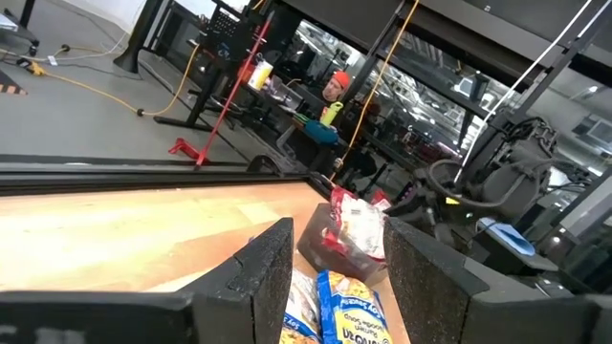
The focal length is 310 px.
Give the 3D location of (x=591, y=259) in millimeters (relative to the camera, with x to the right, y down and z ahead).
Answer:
(2943, 875, 3190)

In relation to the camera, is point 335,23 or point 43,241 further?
point 335,23

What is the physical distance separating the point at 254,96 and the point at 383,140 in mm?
1621

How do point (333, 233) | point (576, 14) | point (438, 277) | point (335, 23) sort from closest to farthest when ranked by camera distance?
point (438, 277) → point (333, 233) → point (576, 14) → point (335, 23)

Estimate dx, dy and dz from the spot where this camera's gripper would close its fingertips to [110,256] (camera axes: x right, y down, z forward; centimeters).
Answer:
(-20.5, 6.1, 19.1)

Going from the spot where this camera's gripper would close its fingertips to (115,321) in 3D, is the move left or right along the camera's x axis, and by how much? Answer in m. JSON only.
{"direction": "left", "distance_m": 0.033}

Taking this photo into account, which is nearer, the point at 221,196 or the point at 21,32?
the point at 221,196

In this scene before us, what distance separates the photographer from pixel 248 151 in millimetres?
3449

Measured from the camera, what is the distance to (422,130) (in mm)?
3284

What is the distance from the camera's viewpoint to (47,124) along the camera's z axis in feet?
6.087

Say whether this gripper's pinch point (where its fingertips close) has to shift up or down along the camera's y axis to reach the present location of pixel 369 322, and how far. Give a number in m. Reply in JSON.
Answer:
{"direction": "down", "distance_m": 0.150}

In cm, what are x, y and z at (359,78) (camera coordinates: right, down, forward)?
(50.4, -97.0, 309.8)

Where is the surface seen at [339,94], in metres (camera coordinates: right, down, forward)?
(0.297, -0.775, 2.946)

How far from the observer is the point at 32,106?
191.8 centimetres

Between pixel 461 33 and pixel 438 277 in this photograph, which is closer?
pixel 438 277

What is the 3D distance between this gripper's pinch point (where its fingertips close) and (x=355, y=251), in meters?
0.369

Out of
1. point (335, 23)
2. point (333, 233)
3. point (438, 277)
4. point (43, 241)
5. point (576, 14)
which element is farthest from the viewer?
point (335, 23)

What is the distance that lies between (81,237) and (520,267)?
1.207 m

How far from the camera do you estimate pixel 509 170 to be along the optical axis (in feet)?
1.413

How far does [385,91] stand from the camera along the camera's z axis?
3.342m

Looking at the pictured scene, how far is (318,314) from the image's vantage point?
1.271 feet

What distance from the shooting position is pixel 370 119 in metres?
3.428

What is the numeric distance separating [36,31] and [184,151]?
1945 mm

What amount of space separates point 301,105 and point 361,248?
81.58 inches

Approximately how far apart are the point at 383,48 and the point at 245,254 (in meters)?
3.559

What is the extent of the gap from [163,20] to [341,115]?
283.3cm

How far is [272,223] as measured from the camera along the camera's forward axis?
21.52 inches
